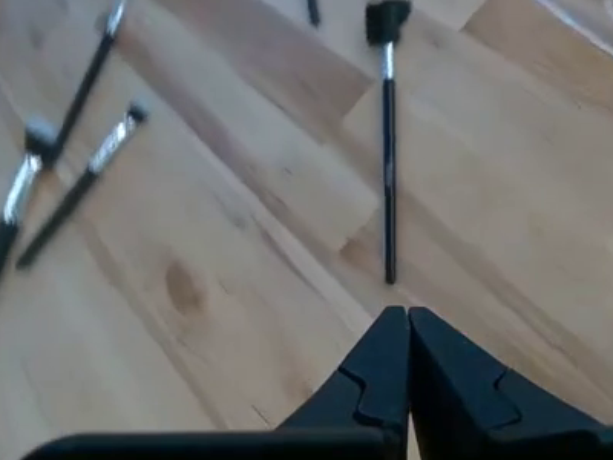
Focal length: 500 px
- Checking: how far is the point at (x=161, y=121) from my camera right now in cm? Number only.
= 33
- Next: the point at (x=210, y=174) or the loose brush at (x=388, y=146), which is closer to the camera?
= loose brush at (x=388, y=146)
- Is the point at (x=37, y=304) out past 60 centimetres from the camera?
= no
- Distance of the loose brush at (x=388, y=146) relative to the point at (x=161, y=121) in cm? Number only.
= 16
